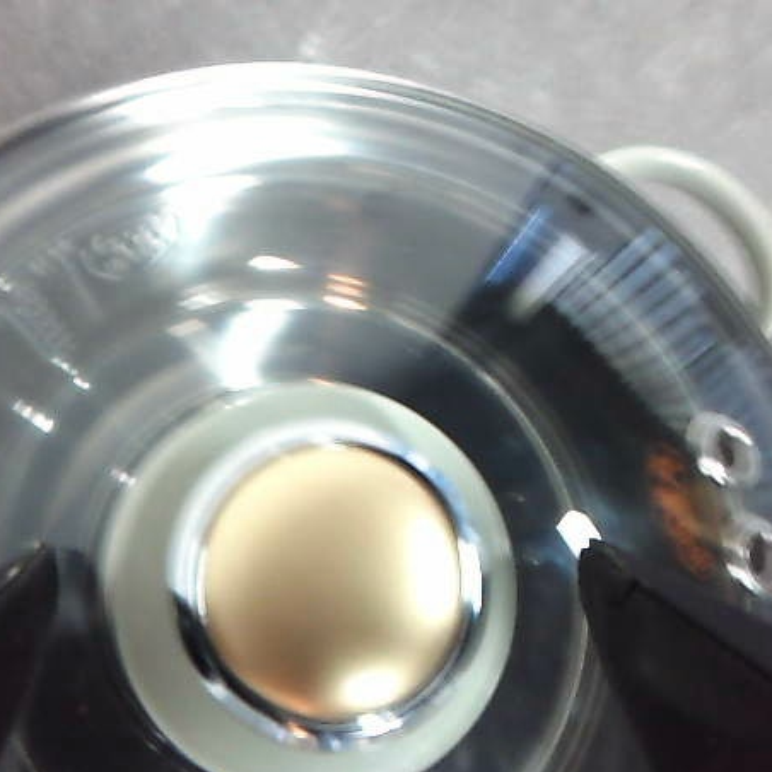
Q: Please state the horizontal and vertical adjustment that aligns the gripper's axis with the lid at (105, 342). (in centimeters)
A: Left: 5.3 centimeters, then up: 2.0 centimeters
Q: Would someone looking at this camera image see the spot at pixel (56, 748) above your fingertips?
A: No
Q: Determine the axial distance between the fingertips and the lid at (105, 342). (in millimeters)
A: 71 millimeters
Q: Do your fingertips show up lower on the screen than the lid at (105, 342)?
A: Yes
